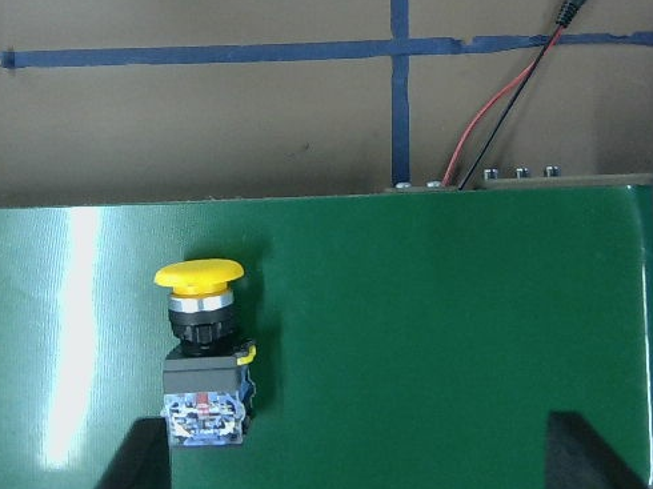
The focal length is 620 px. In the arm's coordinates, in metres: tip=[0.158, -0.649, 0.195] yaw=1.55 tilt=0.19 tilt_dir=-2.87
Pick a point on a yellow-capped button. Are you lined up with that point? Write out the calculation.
Yellow-capped button: pixel (205, 277)
Spot straight below the gripper: (352, 353)
Gap right in the image ≈ -0.063 m
Gap up in the image ≈ 0.037 m
Image right, in the arm's axes = (cos(yaw), sin(yaw)) = (cos(1.55), sin(1.55)) = (0.021, 1.000)
Image up, in the arm's axes = (-sin(yaw), cos(yaw)) = (-1.000, 0.021)
Move = gap right * image right + gap up * image up = -0.063 * (0.021, 1.000) + 0.037 * (-1.000, 0.021) = (-0.038, -0.062) m
New position = tip + move = (0.158, -0.649) + (-0.038, -0.062) = (0.120, -0.711) m
Length of the move = sqrt((-0.038)^2 + (-0.062)^2) = 0.073 m
Lined up (within 0.02 m)? 0.073 >= 0.02, so no
